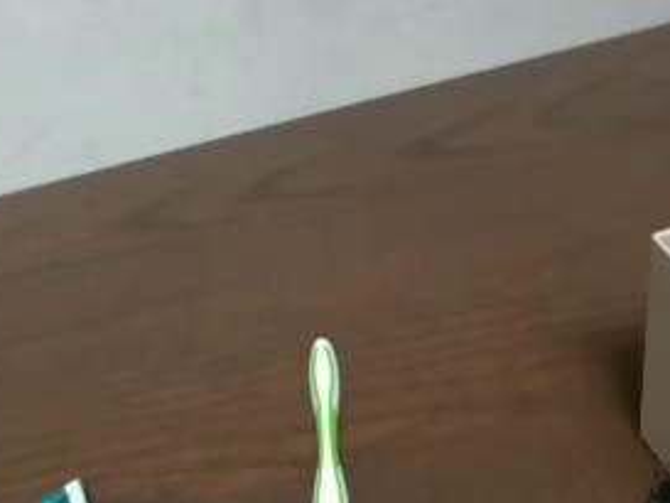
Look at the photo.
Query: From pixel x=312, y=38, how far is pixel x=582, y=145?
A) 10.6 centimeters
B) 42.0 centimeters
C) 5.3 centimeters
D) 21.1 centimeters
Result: D
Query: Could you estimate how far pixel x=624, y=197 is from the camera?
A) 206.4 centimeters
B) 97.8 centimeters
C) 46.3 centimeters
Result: C
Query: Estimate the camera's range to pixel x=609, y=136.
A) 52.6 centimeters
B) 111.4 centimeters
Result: A
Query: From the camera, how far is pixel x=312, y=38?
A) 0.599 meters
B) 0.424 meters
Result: A
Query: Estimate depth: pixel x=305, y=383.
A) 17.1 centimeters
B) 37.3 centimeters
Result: B
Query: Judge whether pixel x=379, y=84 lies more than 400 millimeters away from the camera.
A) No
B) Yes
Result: B
